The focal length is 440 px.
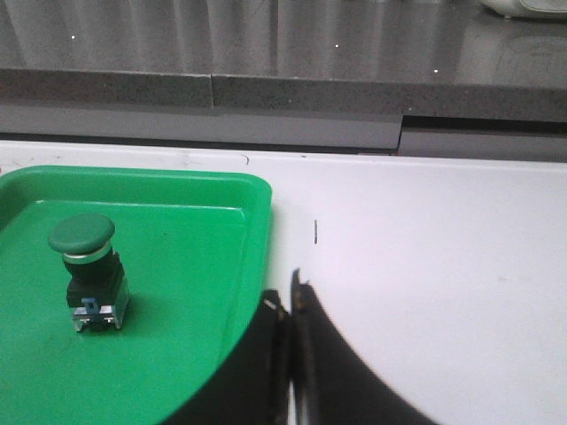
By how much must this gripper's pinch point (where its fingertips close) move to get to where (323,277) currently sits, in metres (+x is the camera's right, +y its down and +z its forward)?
(0.032, 0.029, 0.234)

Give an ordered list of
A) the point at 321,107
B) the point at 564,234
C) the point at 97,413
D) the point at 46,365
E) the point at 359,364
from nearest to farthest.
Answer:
the point at 359,364 < the point at 97,413 < the point at 46,365 < the point at 564,234 < the point at 321,107

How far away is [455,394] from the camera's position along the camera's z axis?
265 millimetres

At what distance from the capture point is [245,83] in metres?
0.496

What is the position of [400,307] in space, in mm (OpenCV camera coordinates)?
(89, 78, 324)

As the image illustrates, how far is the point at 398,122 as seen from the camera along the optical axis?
0.521m

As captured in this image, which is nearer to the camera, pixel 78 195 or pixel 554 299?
pixel 554 299

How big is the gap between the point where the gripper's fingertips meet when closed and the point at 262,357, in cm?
3.8

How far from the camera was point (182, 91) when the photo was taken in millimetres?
503

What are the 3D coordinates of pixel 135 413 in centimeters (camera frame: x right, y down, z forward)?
(-8.2, 11.9, 24.8)

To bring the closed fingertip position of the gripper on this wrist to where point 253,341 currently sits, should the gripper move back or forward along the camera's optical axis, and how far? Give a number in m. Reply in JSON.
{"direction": "back", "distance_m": 0.032}

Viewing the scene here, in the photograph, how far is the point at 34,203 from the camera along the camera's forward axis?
1.395 ft

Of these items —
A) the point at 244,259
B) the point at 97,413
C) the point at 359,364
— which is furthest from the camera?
the point at 244,259

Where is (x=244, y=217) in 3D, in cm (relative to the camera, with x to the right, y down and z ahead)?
(-3.5, 1.4, 41.6)

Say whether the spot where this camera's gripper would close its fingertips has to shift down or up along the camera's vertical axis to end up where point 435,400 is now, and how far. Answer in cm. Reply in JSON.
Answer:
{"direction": "down", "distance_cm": 8.6}

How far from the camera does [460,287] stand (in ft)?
1.128

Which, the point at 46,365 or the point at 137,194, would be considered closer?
the point at 46,365

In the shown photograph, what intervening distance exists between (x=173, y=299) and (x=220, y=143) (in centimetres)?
27.5

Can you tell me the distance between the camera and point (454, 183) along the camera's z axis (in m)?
0.484

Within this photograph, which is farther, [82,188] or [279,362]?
[82,188]

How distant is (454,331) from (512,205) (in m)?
0.201

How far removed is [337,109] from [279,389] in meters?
0.460

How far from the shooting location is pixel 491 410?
0.843ft

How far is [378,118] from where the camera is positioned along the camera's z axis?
0.519 m

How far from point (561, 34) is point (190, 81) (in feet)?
2.109

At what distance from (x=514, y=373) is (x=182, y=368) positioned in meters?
0.209

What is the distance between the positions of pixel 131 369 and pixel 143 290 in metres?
0.069
